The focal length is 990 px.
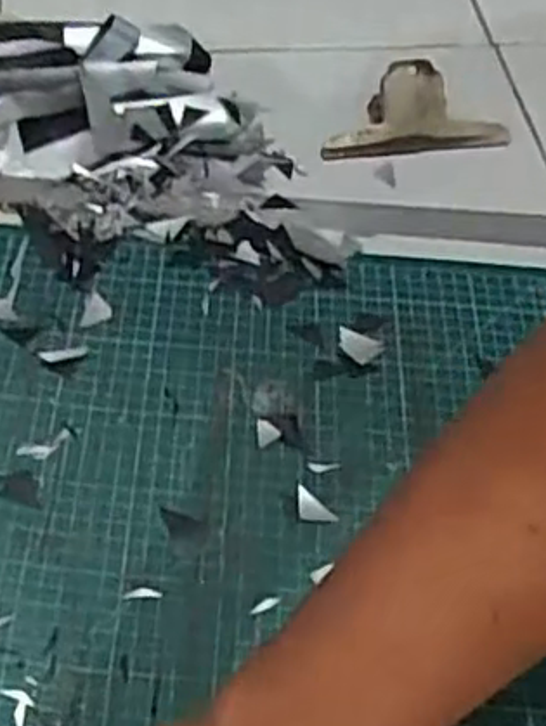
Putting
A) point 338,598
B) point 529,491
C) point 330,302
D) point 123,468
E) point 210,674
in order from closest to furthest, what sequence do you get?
point 529,491
point 338,598
point 210,674
point 123,468
point 330,302

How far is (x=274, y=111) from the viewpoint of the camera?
29.13 inches

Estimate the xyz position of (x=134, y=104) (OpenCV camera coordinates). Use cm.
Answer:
(-10.2, -19.0, 71.4)

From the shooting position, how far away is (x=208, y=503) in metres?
0.55

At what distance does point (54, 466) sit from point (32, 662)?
4.27 inches

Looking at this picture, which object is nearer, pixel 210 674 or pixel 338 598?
pixel 338 598

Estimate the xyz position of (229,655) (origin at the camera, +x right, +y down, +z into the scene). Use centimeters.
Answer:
(-2.2, 14.4, 49.7)

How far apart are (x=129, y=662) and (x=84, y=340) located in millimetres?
200

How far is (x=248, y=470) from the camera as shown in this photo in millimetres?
559

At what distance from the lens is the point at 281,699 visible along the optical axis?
31.7 cm

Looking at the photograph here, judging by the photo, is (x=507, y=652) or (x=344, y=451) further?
(x=344, y=451)

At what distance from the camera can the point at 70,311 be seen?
0.61m

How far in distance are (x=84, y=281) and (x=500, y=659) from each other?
0.40m

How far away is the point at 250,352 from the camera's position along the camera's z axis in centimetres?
60.5

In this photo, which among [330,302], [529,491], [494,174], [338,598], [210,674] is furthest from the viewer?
[494,174]

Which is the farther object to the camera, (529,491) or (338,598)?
(338,598)

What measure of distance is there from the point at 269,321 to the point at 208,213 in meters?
0.10

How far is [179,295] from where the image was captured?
62.6 cm

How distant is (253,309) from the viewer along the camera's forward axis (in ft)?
2.05

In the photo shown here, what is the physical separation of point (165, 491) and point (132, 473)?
21 millimetres

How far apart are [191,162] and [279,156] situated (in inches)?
2.54

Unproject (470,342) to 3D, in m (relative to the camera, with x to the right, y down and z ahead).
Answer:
(0.120, -0.014, 0.624)

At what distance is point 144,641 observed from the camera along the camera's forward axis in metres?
0.50
